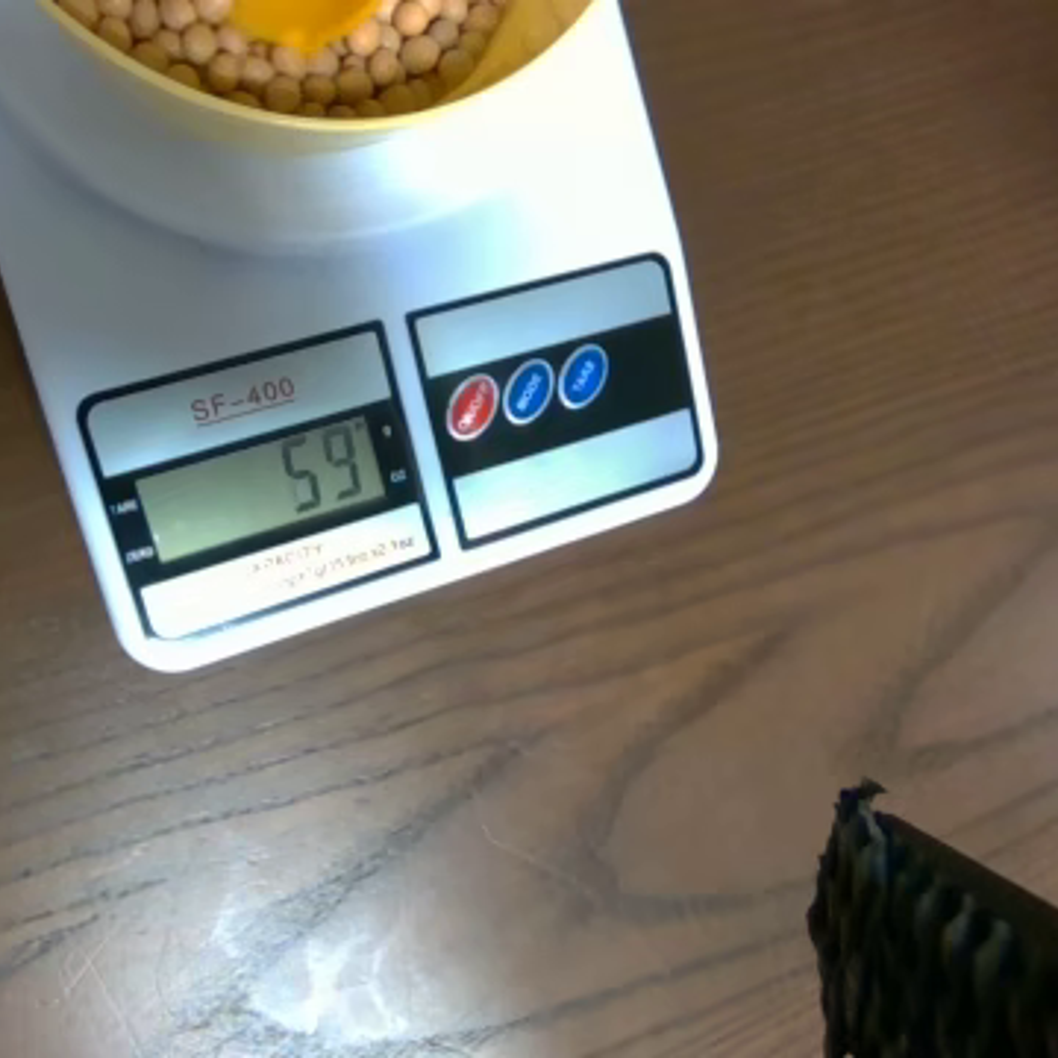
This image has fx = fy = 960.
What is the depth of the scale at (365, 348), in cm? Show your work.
True span ≈ 15.0 cm
Opposite edges: (25, 344), (653, 148)
Span in pixels = sqrt((653 - 25)^2 + (344 - 148)^2) = 658 px
Distance from the camera = focal length * true span / span in pixels = 960 * 15.0 / 658 = 21.9 cm
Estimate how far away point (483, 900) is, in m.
0.242
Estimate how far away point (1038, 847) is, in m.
0.289
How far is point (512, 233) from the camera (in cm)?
21.7
